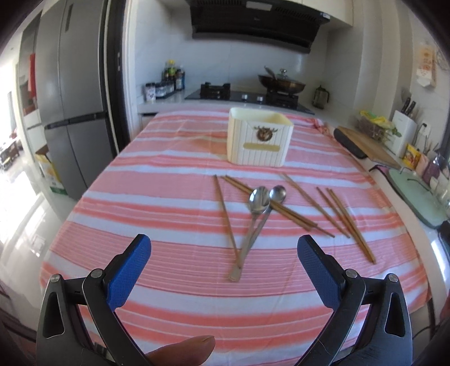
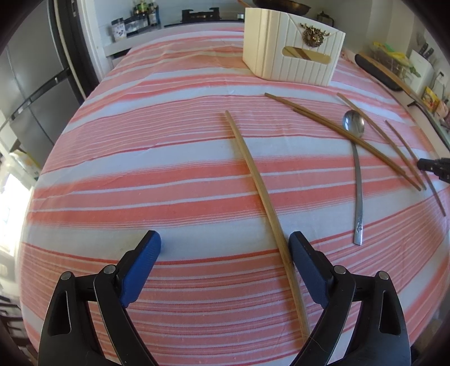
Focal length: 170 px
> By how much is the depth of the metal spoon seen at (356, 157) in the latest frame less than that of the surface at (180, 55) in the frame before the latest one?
880 mm.
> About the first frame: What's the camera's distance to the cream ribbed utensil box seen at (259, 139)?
Roughly 404 mm.
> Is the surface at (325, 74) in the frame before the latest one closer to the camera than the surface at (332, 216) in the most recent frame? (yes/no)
No.
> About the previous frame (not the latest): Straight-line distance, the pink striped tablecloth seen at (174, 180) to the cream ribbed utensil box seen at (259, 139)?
Roughly 222 mm.
